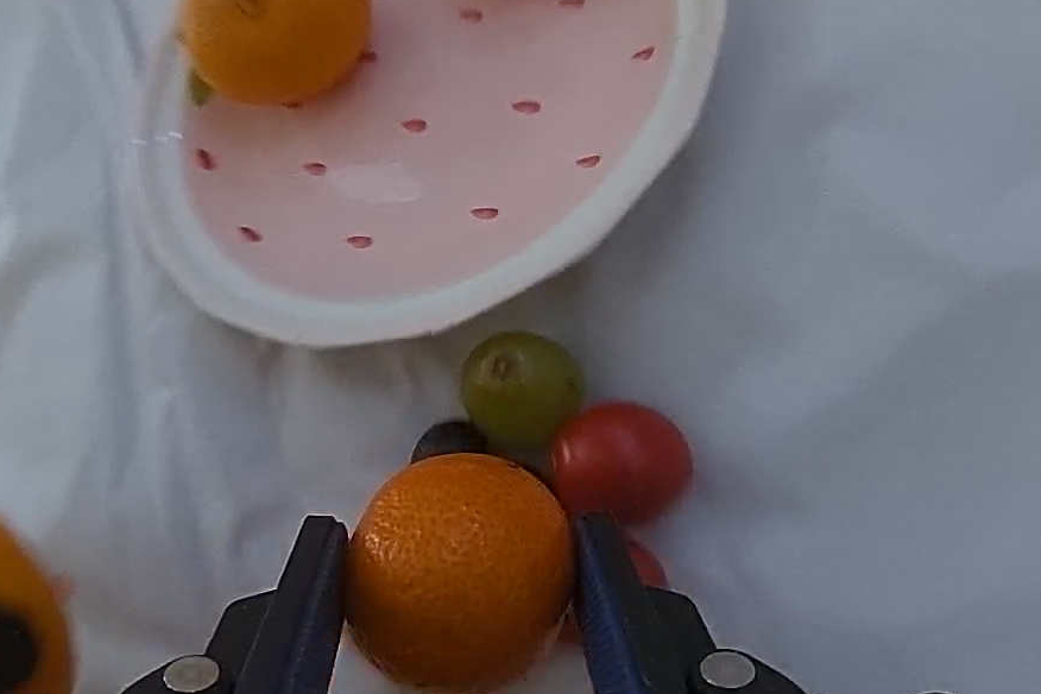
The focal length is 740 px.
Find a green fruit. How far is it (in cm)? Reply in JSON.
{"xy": [523, 378], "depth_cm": 17.5}
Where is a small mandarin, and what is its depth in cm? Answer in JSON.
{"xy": [459, 587], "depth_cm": 10.8}
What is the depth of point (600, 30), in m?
0.204
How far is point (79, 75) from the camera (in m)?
0.272
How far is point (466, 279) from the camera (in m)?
0.187
